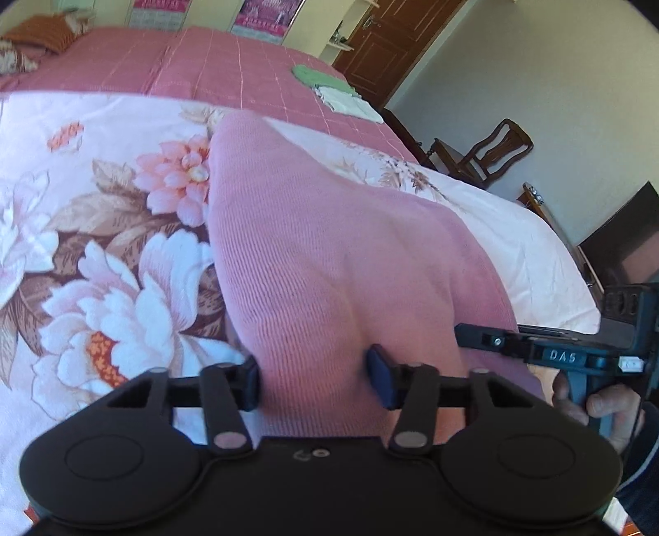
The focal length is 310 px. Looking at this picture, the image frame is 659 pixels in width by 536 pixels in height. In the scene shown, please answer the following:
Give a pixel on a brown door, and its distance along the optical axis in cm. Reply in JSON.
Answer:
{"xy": [379, 37], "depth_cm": 214.9}

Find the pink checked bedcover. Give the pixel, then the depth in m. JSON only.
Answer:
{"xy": [197, 66], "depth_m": 0.815}

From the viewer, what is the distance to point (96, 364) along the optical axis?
0.354 ft

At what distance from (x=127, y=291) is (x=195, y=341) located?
1.72 inches

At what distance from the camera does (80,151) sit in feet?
0.51

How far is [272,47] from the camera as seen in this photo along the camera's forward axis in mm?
1278

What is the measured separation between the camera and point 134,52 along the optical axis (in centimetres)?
79.9

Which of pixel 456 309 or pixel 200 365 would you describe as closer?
pixel 200 365

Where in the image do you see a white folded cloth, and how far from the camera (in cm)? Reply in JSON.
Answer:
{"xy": [333, 93], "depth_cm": 111.4}

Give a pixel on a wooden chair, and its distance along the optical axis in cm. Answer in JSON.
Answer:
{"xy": [489, 152], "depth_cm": 201.4}

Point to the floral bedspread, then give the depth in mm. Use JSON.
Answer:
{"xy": [103, 256], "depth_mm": 134}

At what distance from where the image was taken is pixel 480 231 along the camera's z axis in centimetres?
37.8

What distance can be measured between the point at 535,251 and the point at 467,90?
2.50 m

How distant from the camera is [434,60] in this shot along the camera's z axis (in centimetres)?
236.5

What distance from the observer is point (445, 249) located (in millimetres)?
235

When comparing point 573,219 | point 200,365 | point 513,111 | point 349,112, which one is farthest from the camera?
point 513,111

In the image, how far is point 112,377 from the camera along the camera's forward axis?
0.361 feet

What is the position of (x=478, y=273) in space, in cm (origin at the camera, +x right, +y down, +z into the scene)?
(13.2, -0.7, 23.7)

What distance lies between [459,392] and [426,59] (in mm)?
3447

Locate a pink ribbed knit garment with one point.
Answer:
(329,256)

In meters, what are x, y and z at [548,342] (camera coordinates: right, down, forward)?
(0.169, 0.045, 0.181)

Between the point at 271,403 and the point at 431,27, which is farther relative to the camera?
the point at 431,27

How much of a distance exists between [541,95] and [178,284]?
103.71 inches
